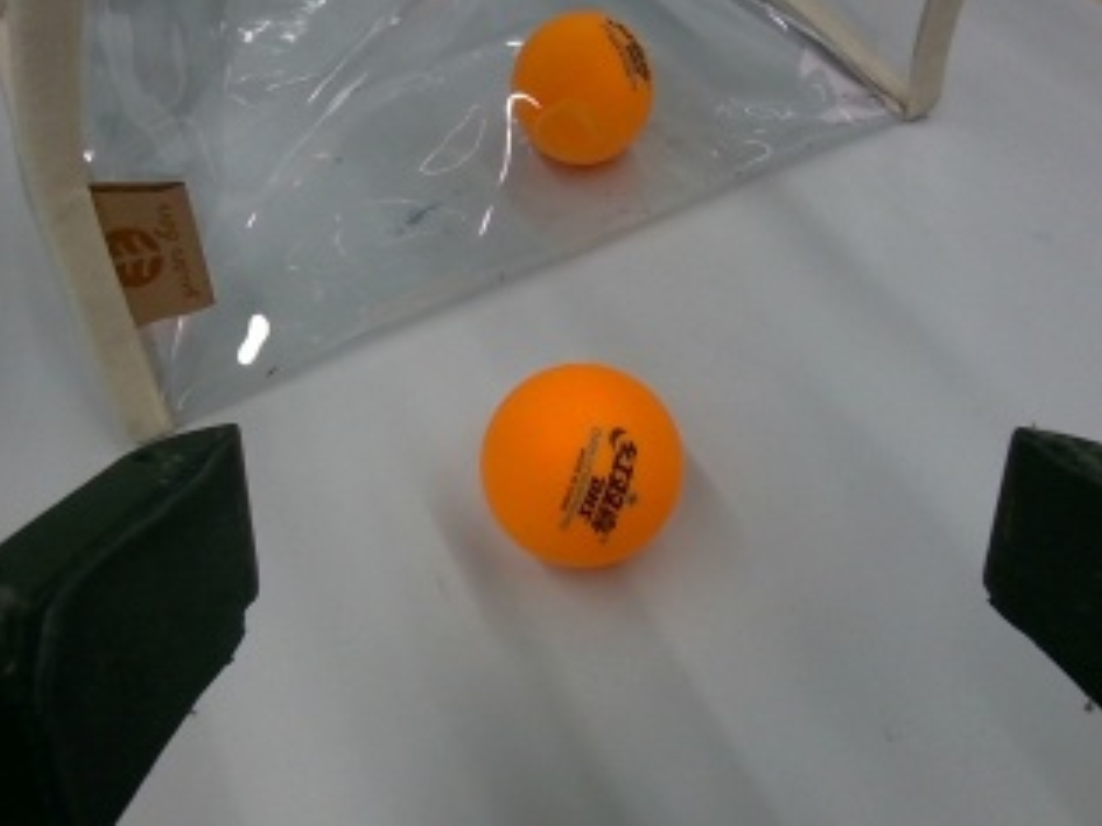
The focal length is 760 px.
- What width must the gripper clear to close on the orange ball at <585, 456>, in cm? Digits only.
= 4
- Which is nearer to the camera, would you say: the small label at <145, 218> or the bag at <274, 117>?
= small label
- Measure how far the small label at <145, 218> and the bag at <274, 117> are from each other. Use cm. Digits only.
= 10
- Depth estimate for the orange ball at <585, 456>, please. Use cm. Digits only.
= 13
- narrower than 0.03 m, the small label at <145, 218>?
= Yes.
